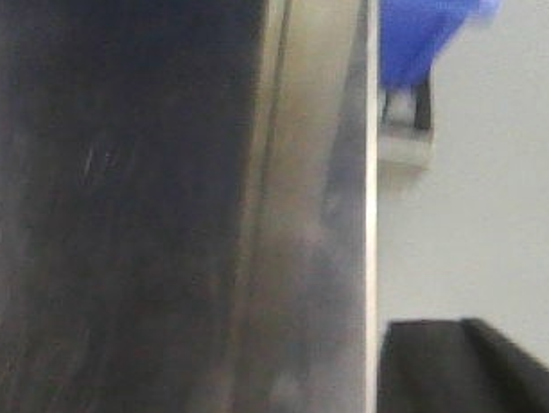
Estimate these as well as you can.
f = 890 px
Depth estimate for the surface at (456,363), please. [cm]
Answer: The z-distance from the camera to the surface at (456,363) is 10.3 cm.
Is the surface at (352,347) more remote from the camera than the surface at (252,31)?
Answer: nope
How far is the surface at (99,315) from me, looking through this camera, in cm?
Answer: The surface at (99,315) has a depth from the camera of 26.7 cm.
